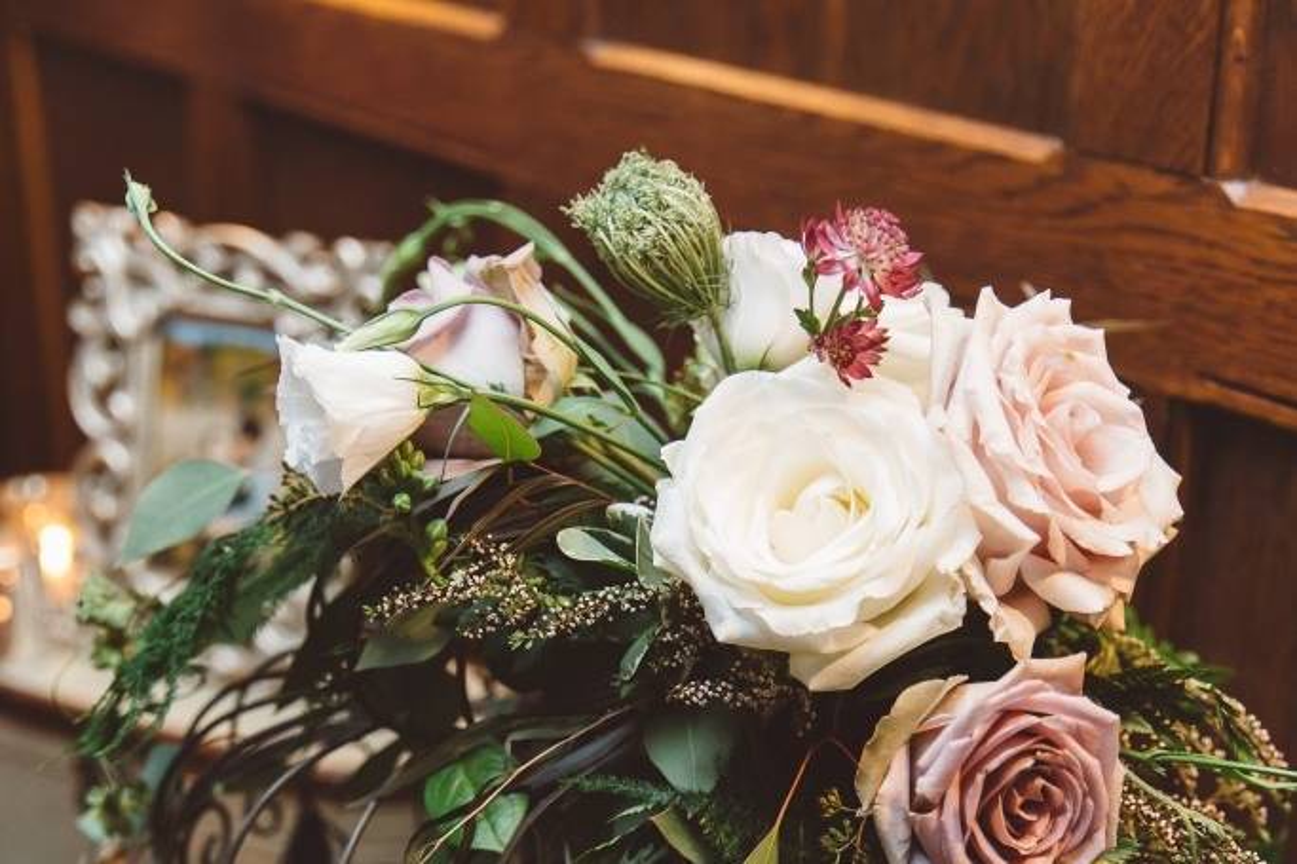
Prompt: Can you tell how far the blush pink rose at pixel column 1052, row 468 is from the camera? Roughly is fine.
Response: 859mm

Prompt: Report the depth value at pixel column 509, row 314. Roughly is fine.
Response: 918mm

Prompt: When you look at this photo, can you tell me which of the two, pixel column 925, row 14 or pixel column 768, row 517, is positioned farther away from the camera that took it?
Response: pixel column 925, row 14

